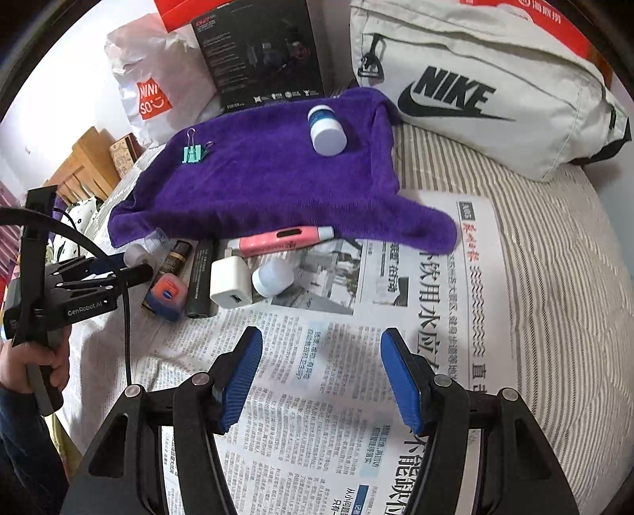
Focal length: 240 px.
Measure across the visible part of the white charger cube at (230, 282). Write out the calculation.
Real span ≈ 3.9 cm
Endpoints: (229, 256), (231, 308)
Span in pixels = √((231 - 229)² + (308 - 256)²) = 52 px
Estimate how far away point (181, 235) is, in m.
0.22
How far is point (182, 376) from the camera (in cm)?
14.8
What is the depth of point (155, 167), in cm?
28.1
